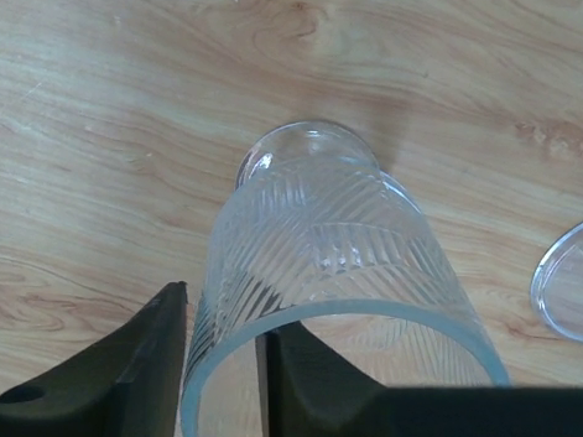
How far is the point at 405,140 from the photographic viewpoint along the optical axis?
0.201 meters

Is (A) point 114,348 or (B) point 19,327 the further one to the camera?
(B) point 19,327

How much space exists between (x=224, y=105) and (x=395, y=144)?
64 mm

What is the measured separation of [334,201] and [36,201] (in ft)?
0.441

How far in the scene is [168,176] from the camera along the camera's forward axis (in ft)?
0.667

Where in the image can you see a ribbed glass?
(322, 240)

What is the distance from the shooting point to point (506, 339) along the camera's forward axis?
0.250 m

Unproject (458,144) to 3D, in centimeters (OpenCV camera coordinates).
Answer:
(6.1, -2.7, 20.2)

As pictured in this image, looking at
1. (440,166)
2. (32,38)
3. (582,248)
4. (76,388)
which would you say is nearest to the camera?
(76,388)

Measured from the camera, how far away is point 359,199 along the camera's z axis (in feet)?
0.445

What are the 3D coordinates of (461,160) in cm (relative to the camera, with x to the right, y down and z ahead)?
(6.3, -2.2, 20.5)

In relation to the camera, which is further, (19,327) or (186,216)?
(19,327)

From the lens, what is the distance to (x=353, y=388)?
7.8cm

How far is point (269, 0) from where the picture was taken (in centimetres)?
17.4

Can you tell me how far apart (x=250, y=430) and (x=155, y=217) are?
10.6 cm

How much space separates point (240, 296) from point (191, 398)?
2.3 cm

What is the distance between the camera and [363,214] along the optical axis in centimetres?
12.8

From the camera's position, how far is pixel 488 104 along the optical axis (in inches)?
7.69
